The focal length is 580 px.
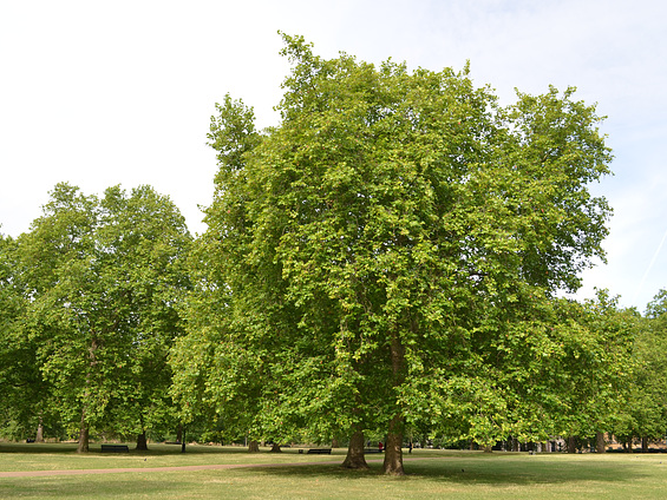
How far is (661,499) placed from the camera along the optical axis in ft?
65.3

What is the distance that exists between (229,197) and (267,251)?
510 centimetres

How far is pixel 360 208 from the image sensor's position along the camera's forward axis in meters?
27.9

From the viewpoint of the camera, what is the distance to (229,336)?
28.6 m

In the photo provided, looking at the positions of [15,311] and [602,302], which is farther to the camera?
[15,311]

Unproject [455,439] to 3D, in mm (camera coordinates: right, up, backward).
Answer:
(5310, -8275, -25523)

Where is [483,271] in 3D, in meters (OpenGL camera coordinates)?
(6.78, -0.99, -26.42)

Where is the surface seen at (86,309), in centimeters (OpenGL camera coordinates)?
(-1990, -481, -4692)

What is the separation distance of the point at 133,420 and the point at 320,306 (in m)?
27.9

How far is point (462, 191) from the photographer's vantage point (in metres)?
26.2

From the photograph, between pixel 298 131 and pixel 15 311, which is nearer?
pixel 298 131

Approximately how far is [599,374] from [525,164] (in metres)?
10.7

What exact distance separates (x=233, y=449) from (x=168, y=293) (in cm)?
3595

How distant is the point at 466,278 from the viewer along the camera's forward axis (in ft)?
88.7

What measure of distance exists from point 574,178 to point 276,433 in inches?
820

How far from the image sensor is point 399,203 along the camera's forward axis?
24958 millimetres

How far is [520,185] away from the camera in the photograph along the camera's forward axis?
28346 millimetres

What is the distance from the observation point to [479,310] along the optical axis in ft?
83.3

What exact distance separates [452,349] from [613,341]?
8.27 m

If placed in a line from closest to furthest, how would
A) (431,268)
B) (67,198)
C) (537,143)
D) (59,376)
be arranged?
(431,268), (537,143), (59,376), (67,198)

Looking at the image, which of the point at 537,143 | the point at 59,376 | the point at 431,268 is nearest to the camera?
the point at 431,268

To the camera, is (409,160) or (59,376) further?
(59,376)

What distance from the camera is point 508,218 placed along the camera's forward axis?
83.9 feet
